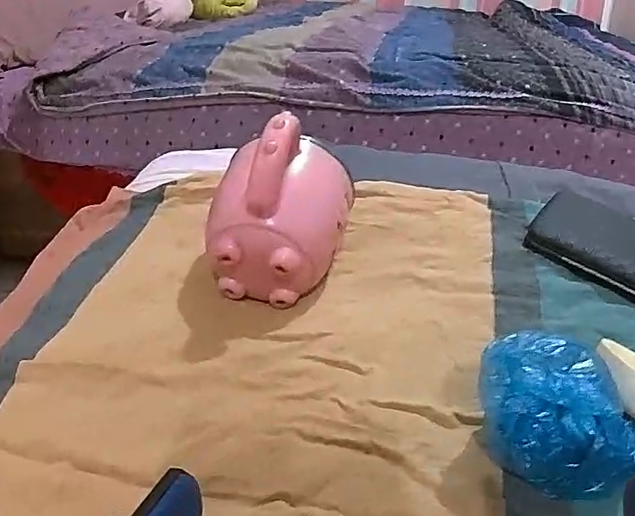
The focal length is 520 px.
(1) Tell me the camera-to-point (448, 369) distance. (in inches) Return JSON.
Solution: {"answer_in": 9.1}
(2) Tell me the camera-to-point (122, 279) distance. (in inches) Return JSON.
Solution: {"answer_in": 11.7}
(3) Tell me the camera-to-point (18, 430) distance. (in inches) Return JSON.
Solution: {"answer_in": 7.7}
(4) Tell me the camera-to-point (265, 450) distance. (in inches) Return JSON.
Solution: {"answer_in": 7.6}
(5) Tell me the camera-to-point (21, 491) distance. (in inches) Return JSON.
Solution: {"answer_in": 6.7}
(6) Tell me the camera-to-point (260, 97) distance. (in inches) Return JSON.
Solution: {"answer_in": 34.5}
